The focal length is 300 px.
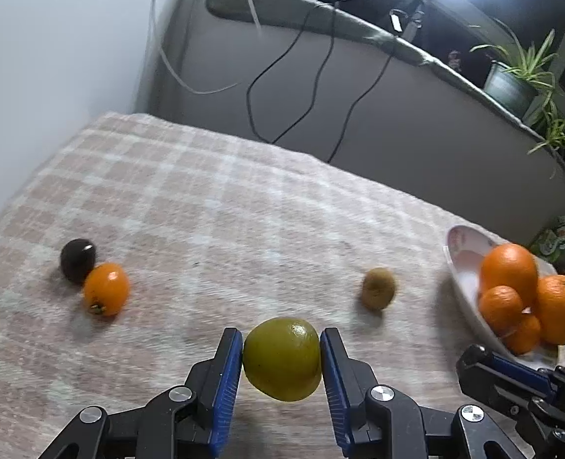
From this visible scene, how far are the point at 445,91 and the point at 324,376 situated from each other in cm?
63.5

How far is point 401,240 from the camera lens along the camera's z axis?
10.99 inches

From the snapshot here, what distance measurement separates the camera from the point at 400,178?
661 millimetres

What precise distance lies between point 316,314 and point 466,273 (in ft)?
0.598

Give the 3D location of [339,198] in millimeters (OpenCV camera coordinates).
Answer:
(56, -31, 294)

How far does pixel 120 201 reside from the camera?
0.194 metres

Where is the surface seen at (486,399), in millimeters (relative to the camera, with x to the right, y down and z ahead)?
(108, 85, 113)

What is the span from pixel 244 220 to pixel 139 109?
37.8cm

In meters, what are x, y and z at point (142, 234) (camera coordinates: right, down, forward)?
(-0.089, 0.002, 0.180)

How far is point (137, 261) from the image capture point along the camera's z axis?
16.3 cm

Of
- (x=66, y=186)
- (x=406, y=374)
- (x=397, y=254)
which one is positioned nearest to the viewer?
(x=406, y=374)

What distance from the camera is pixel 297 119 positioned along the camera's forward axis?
55.8 centimetres

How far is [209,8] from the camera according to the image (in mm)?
420

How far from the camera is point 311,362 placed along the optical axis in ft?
0.338

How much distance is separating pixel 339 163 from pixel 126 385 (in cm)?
60.5

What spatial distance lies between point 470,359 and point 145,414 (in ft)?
0.526

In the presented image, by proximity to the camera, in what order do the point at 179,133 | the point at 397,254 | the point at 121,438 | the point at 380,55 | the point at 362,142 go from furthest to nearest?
the point at 362,142, the point at 380,55, the point at 179,133, the point at 397,254, the point at 121,438

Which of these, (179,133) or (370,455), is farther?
(179,133)

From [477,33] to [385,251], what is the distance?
4.718ft

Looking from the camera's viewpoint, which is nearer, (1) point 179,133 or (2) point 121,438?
(2) point 121,438

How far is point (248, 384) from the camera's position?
0.131 meters

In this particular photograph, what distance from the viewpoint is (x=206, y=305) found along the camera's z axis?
15.8cm

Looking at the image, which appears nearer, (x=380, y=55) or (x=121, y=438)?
(x=121, y=438)
